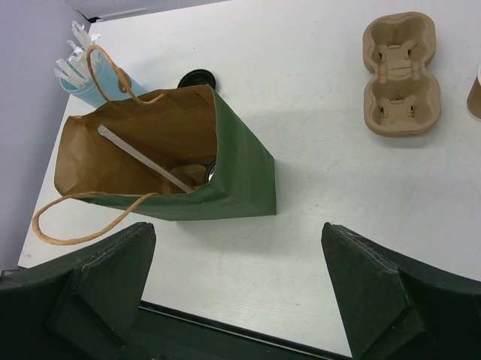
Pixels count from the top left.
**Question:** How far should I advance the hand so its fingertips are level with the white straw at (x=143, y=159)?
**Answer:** 25.3 centimeters.

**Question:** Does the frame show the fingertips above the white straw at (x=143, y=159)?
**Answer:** No.

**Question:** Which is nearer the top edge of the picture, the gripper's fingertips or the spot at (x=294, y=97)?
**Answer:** The spot at (x=294, y=97).

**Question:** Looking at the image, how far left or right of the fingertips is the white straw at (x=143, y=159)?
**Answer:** Left: 15.1 centimeters.

